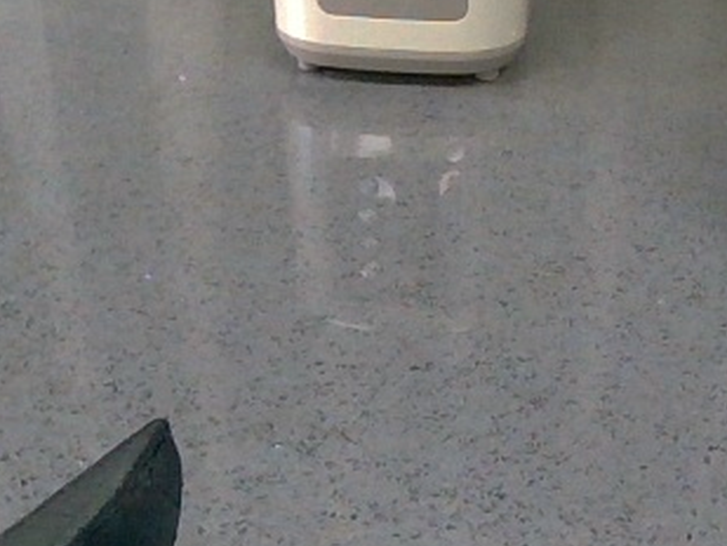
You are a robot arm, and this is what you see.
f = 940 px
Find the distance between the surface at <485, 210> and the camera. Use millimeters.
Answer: Looks like 434 millimeters.
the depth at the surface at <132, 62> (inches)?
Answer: The camera is 23.7 inches from the surface at <132, 62>.
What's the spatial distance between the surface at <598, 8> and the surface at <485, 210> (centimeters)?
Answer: Around 33.8 centimeters, point to point.
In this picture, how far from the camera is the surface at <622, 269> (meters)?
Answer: 0.388 meters from the camera.
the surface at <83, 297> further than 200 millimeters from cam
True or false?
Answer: True.
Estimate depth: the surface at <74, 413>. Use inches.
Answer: About 12.8 inches from the camera.
